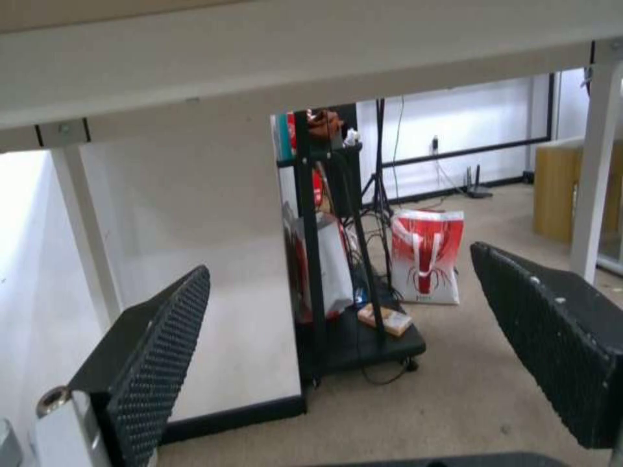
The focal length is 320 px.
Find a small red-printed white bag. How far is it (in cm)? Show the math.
Pixel: (425, 235)
Edges: (392, 256), (455, 257)
Apparent span = √((455 - 392)² + (257 - 256)²) = 63 px
True span ≈ 26.1 cm
Depth = focal length × true span / apparent span = 320 × 26.1 / 63 = 132.6 cm
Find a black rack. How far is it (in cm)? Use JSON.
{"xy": [341, 344], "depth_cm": 109.8}
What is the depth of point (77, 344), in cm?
86.1
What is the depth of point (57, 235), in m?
0.797
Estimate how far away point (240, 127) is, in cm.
79.5
